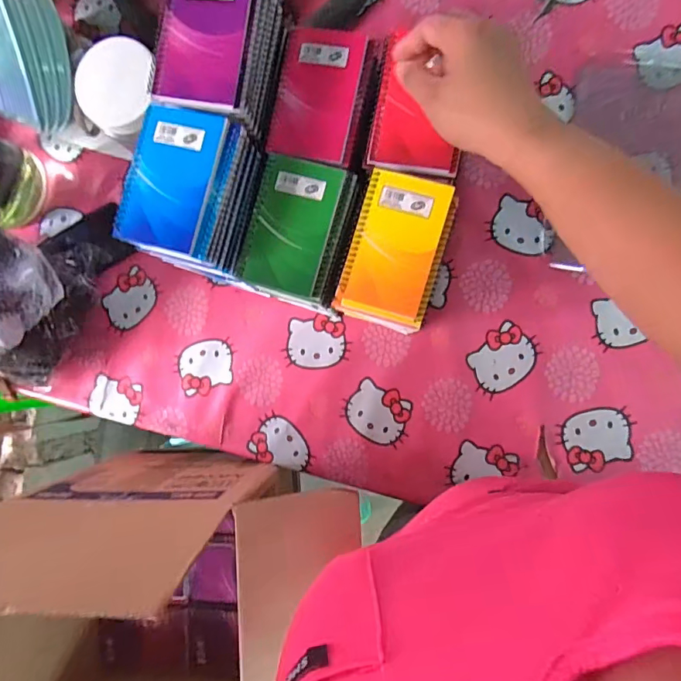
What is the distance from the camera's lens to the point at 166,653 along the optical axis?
623 millimetres

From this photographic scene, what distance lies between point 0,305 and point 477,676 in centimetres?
60.8

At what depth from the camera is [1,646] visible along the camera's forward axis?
1.640 feet

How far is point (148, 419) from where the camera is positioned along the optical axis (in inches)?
25.21

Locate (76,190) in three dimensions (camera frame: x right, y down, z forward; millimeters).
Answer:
(-382, -216, 662)

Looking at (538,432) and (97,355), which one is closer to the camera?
(538,432)

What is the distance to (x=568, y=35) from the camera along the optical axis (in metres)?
0.57

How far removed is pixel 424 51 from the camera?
0.35m

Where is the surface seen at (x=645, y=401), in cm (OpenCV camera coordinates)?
(36.9, 7.4, 55.4)

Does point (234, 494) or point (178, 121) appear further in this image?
point (234, 494)

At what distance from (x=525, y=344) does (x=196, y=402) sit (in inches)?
17.26

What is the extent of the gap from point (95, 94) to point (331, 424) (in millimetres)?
468

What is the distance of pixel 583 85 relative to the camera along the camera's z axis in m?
0.56

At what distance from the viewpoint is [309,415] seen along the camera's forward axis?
609 millimetres

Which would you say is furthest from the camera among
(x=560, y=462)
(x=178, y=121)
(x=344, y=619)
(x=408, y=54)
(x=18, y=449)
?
(x=18, y=449)

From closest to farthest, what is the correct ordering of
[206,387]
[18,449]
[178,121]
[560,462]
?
[178,121] → [560,462] → [206,387] → [18,449]

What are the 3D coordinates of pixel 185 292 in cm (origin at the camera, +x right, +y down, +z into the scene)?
(-21.5, -6.7, 63.5)

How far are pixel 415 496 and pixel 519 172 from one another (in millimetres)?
419

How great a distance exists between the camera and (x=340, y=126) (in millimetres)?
465

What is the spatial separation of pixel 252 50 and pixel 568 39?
408 mm

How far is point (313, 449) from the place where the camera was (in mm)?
607

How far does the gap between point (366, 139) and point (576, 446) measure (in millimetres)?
438

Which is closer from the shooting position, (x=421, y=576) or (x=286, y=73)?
(x=421, y=576)
